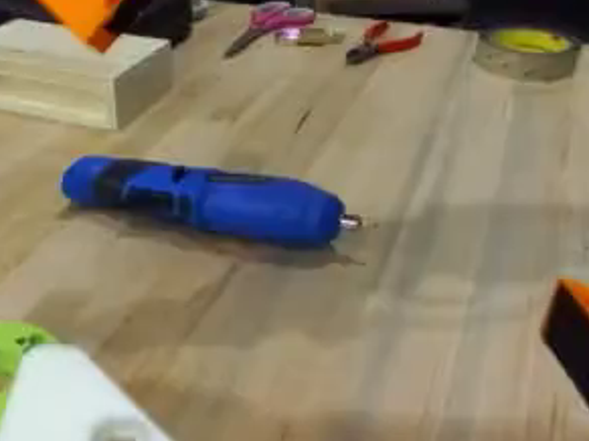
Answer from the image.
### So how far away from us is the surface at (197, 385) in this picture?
39.4 centimetres

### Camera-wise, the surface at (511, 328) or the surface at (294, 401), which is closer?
the surface at (294, 401)

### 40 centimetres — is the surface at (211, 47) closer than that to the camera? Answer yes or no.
no

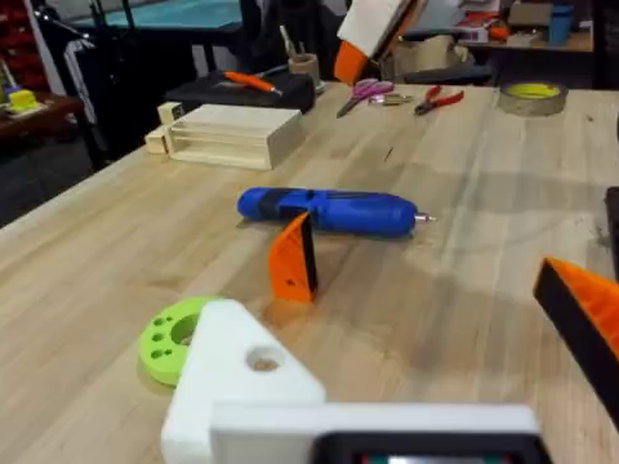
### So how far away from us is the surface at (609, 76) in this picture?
139.1 centimetres

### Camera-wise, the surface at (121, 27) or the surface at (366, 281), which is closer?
the surface at (366, 281)

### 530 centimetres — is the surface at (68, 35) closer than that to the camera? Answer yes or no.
yes

